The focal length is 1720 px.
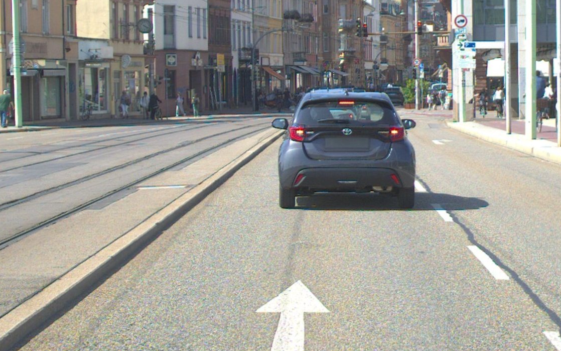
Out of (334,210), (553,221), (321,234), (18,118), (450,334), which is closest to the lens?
(450,334)

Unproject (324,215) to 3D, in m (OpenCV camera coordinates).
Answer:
(0.53, 0.48, 20.66)

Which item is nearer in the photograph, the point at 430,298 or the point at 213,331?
the point at 213,331

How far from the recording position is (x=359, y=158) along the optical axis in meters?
21.0

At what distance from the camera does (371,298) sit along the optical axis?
41.2ft

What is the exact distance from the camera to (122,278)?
13859 millimetres

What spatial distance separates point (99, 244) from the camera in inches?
631

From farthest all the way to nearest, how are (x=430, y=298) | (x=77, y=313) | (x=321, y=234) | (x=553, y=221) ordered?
(x=553, y=221)
(x=321, y=234)
(x=430, y=298)
(x=77, y=313)

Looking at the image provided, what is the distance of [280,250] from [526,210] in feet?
20.1

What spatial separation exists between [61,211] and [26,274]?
7.21 meters

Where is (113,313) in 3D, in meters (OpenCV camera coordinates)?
(-1.13, 0.93, 11.77)

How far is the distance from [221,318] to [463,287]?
262cm

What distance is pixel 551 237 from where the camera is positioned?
17890 millimetres

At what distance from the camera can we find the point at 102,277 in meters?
13.1

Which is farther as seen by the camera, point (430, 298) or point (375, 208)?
point (375, 208)

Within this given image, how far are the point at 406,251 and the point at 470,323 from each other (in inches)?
195

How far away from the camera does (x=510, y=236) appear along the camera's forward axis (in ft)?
58.5

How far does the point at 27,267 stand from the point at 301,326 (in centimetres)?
359

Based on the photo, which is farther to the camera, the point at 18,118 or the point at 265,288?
the point at 18,118

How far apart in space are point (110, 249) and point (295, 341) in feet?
17.0

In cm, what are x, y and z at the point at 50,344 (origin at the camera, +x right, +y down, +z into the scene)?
(-136, 99, 1028)

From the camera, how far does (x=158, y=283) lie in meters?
13.5

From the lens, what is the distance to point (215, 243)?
1701 cm
